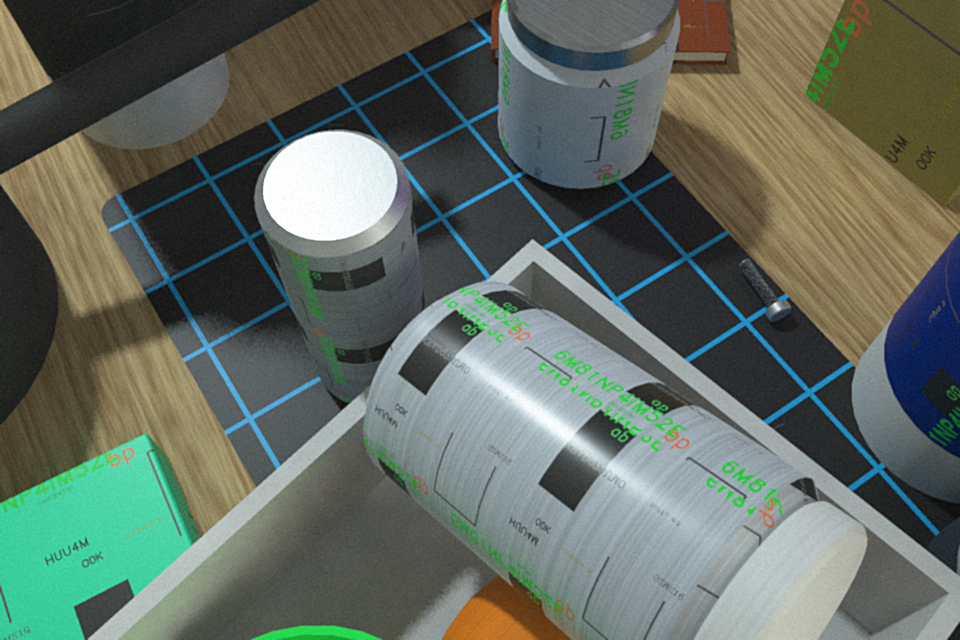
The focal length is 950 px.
[INFO] the surface at x=0, y=377 depth estimate (centimetres): 41
[INFO] more remote of the surface at x=881, y=363 and the can @ x=343, y=250: surface at x=881, y=363
[INFO] depth at the bolt @ x=765, y=293 (centimetres): 44
[INFO] how much farther the surface at x=114, y=506 is than the surface at x=405, y=337 (centimetres): 7
